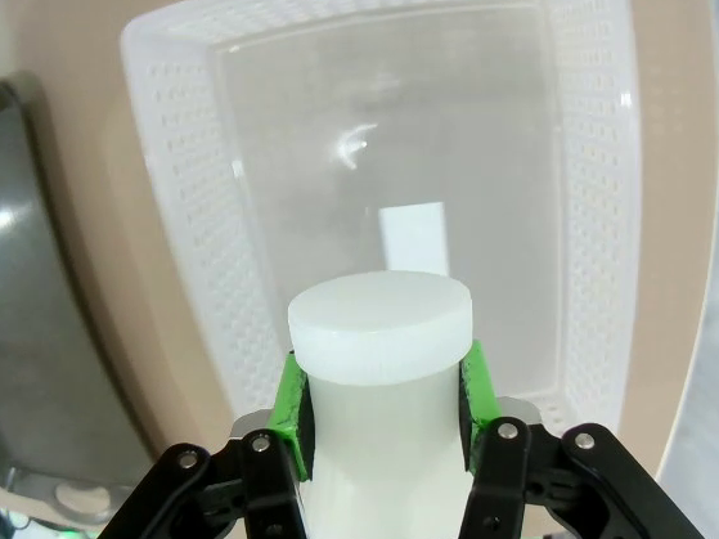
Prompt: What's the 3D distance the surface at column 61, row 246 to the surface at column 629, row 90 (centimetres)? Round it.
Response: approximately 35 cm

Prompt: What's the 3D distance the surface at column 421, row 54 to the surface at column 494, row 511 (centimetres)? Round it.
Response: approximately 22 cm

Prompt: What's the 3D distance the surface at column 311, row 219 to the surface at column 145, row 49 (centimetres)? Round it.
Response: approximately 14 cm

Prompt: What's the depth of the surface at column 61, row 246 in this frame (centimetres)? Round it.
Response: approximately 28 cm

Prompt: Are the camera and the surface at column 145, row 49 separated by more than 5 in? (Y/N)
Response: Y

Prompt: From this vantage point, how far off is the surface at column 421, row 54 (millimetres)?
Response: approximately 231 mm

